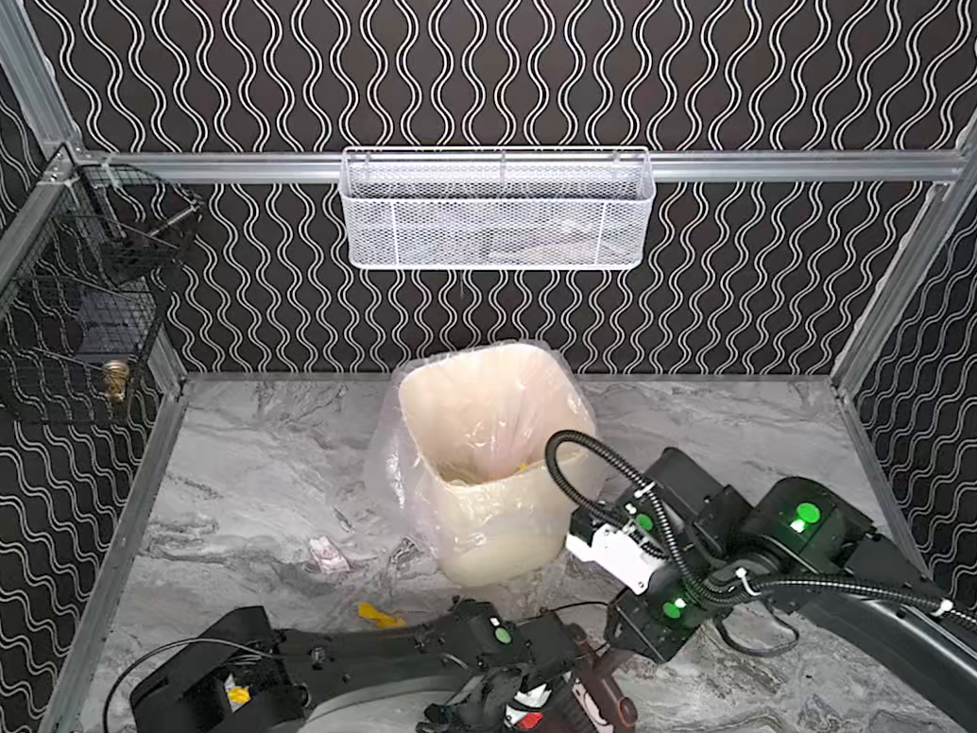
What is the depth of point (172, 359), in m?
1.222
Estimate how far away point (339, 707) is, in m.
0.496
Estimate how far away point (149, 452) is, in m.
1.193
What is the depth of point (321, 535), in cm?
102.8
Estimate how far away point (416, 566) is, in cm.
100.2
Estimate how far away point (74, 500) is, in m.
0.971
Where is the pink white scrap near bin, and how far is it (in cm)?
(329, 557), 99.7 cm
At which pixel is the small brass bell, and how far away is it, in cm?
(116, 371), 83.1 cm
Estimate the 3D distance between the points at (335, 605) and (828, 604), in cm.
66.6
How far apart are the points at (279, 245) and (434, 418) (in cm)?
39.1
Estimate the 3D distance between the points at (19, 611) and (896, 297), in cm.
130.7
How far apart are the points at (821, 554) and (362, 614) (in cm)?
62.6
